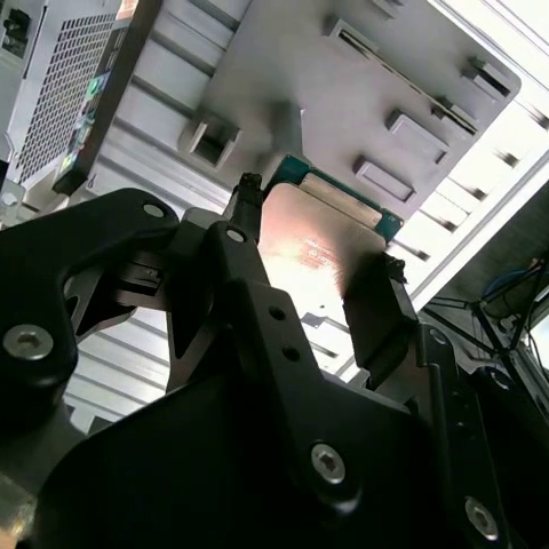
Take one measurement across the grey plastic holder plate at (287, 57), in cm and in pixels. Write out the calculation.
Real span ≈ 23.4 cm
Edges: (216, 72), (491, 123)
Span in pixels = √((491 − 216)² + (123 − 72)²) = 280 px
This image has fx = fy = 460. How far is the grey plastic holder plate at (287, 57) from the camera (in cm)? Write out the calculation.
Distance from the camera = focal length × real span ÷ span in pixels = 460 × 23.4 ÷ 280 = 38.4 cm
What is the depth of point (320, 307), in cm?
16.0
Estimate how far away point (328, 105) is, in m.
0.38
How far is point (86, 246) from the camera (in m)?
0.09
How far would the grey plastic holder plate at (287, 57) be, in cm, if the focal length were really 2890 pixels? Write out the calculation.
Distance from the camera = focal length × real span ÷ span in pixels = 2890 × 23.4 ÷ 280 = 241.5 cm
